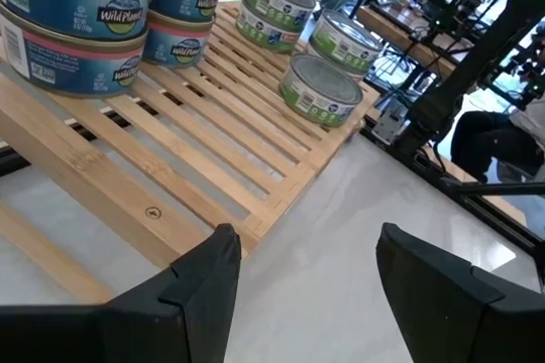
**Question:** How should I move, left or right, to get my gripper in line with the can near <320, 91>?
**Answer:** right

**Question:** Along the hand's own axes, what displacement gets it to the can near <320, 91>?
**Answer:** right: 3.0 cm / up: 3.3 cm / forward: 22.5 cm

